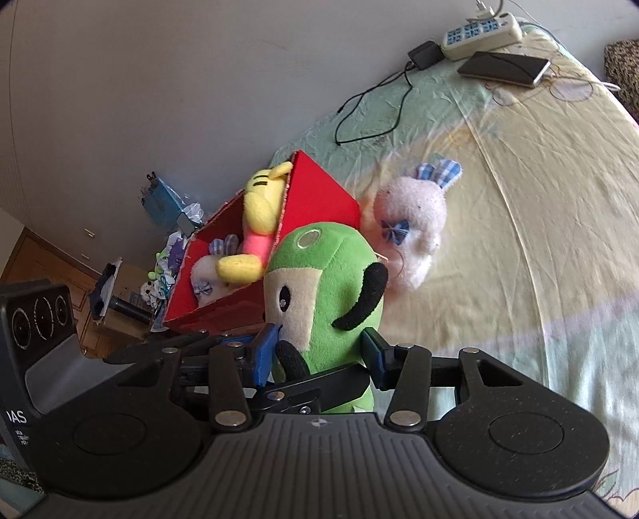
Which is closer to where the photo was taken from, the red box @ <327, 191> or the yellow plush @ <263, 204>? yellow plush
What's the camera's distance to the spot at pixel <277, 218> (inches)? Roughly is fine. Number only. 12
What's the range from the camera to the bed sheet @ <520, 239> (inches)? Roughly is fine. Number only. 9
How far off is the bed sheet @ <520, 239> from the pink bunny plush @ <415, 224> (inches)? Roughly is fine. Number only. 4
